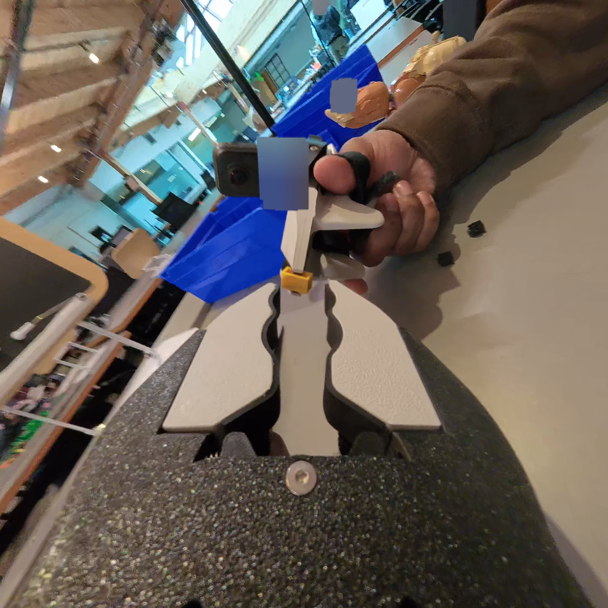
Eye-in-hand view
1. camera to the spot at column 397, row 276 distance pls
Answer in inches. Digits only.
9.5
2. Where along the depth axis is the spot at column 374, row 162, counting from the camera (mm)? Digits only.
194
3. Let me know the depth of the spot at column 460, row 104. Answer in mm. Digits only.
208
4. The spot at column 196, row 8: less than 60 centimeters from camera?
No.
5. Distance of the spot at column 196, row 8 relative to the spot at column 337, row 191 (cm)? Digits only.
162.6
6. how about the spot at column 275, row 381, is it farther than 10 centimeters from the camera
No.
